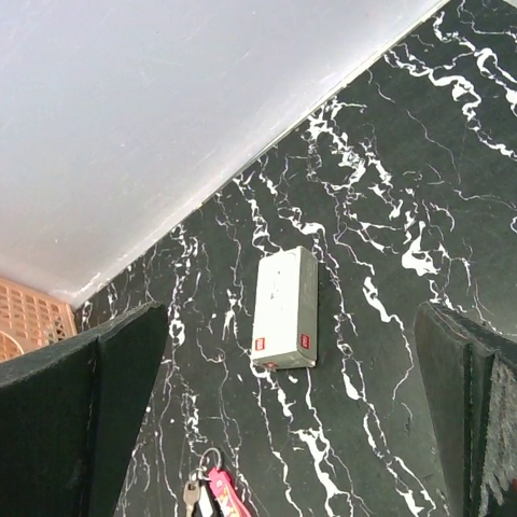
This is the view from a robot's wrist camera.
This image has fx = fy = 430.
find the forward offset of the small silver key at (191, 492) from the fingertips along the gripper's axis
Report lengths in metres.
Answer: approx. 0.009 metres
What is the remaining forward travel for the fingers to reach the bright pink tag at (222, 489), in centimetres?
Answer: approx. 0.6 centimetres
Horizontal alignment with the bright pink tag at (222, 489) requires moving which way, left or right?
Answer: left
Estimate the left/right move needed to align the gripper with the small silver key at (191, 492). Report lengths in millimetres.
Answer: left by 112 millimetres
